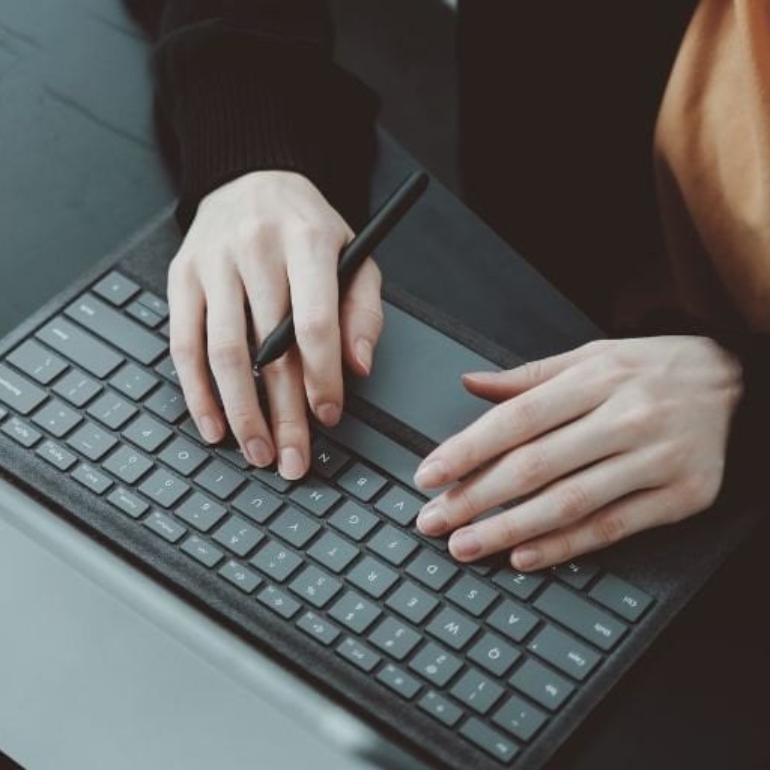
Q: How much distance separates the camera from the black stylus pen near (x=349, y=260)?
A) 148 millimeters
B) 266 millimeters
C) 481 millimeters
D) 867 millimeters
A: D) 867 millimeters
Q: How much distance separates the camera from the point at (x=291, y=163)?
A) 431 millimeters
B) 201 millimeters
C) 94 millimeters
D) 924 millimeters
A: D) 924 millimeters
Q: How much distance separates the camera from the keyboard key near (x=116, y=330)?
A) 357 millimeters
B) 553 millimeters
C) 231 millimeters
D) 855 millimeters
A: D) 855 millimeters
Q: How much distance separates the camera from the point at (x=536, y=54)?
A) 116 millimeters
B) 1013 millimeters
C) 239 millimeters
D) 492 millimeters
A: B) 1013 millimeters
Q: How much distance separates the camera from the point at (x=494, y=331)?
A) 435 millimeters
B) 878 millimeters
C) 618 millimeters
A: B) 878 millimeters
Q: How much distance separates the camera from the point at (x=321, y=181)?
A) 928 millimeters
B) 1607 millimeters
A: A) 928 millimeters
